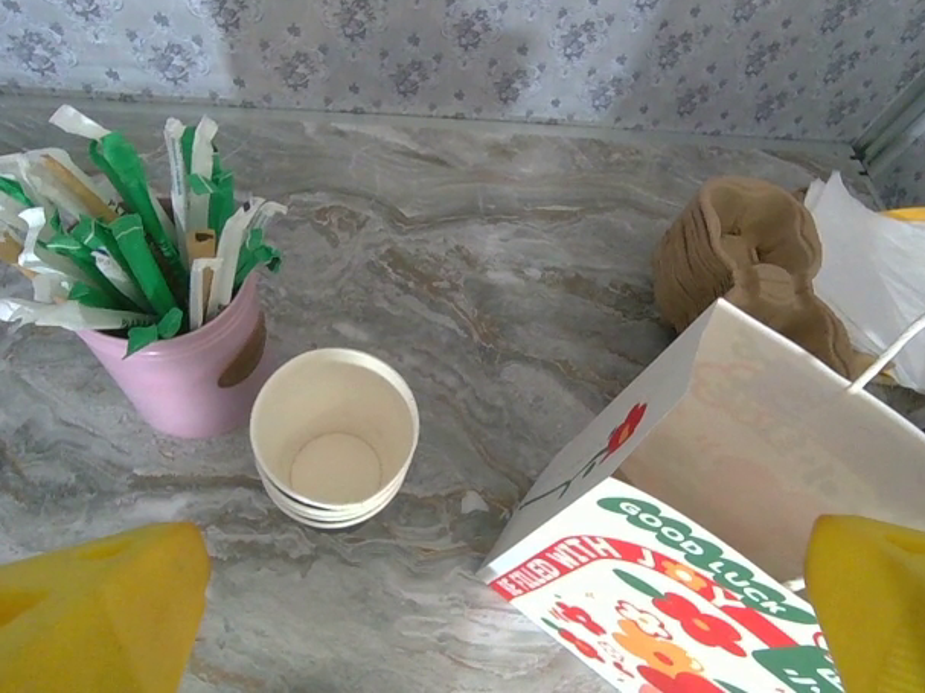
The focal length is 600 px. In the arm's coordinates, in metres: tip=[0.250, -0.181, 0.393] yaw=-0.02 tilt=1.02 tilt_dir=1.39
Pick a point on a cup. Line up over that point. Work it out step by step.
Cup: pixel (332, 418)
Where the gripper would land: (367, 659)
Error right in the image ≈ -0.044 m
Error up in the image ≈ 0.138 m
Image right, in the arm's axes = (cos(yaw), sin(yaw)) = (cos(-0.02), sin(-0.02)) = (1.000, -0.020)
Image up, in the arm's axes = (-sin(yaw), cos(yaw)) = (0.020, 1.000)
Move = error right × image right + error up × image up = -0.044 × (1.000, -0.020) + 0.138 × (0.020, 1.000) = (-0.041, 0.139) m
New position = tip + move = (0.250, -0.181) + (-0.041, 0.139) = (0.209, -0.042) m
Length of the move = √((-0.041)² + 0.139²) = 0.145 m
Lined up already (within 0.02 m)? 0.145 ≥ 0.02, so no
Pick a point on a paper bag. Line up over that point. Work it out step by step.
Paper bag: pixel (736, 433)
Where the gripper would land: (367, 659)
Error right in the image ≈ 0.184 m
Error up in the image ≈ 0.108 m
Image right, in the arm's axes = (cos(yaw), sin(yaw)) = (cos(-0.02), sin(-0.02)) = (1.000, -0.020)
Image up, in the arm's axes = (-sin(yaw), cos(yaw)) = (0.020, 1.000)
Move = error right × image right + error up × image up = 0.184 × (1.000, -0.020) + 0.108 × (0.020, 1.000) = (0.186, 0.104) m
New position = tip + move = (0.250, -0.181) + (0.186, 0.104) = (0.436, -0.077) m
Length of the move = √(0.186² + 0.104²) = 0.213 m
Lined up already (within 0.02 m)? 0.213 ≥ 0.02, so no
